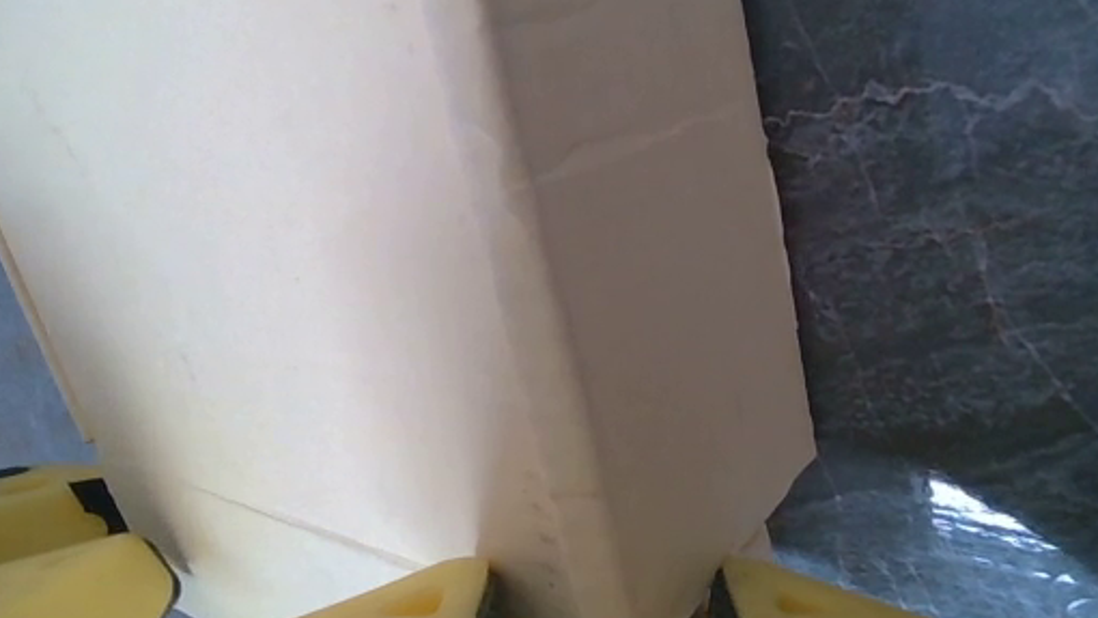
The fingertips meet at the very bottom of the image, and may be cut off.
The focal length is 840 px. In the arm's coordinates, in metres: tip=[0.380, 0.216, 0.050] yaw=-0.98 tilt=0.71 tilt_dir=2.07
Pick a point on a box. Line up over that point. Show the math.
Box: at (237, 160)
Where the gripper would land: (612, 598)
Offset right in the picture: about -0.044 m
Offset up in the picture: about 0.045 m
Picture right, in the arm's axes = (cos(yaw), sin(yaw)) = (cos(-0.98), sin(-0.98)) = (0.557, -0.830)
Picture up, in the arm's axes = (-sin(yaw), cos(yaw)) = (0.830, 0.557)
Move = offset right * picture right + offset up * picture up = -0.044 * (0.557, -0.830) + 0.045 * (0.830, 0.557) = (0.013, 0.062) m
Target = tip + move = (0.380, 0.216) + (0.013, 0.062) = (0.393, 0.278) m
Length of the move = sqrt(0.013^2 + 0.062^2) = 0.063 m
Lined up before the move (within 0.02 m)? 0.063 >= 0.02, so no
